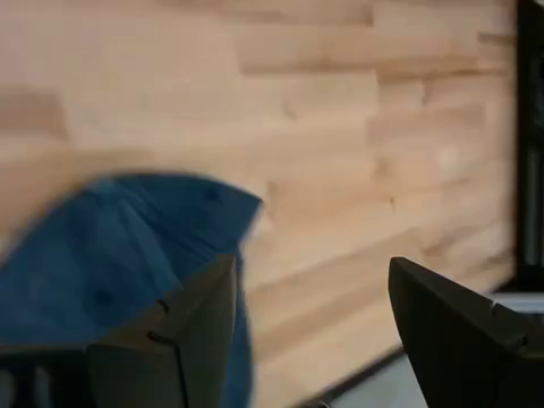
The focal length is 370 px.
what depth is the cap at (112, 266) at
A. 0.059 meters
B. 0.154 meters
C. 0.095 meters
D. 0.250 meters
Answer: D.
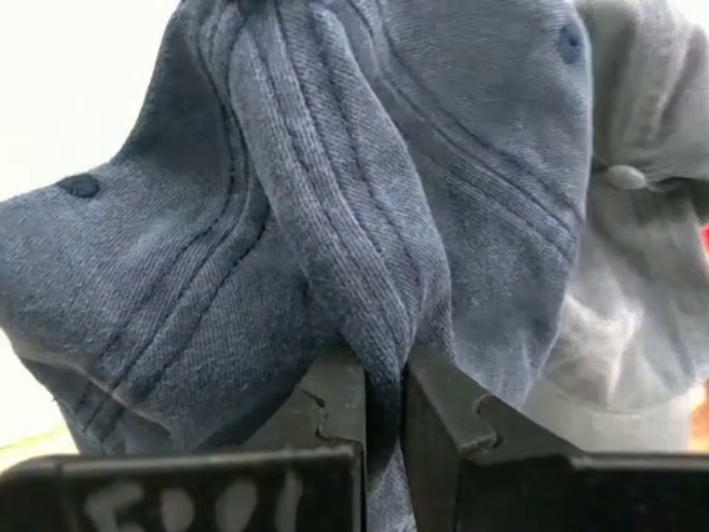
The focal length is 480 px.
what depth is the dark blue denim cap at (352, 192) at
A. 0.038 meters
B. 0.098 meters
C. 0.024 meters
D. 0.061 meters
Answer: B.
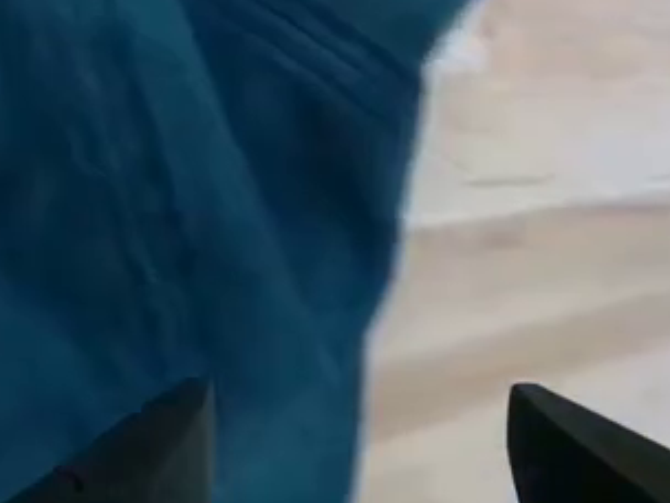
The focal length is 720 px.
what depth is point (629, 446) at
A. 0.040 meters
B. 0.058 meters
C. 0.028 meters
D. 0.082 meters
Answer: D.
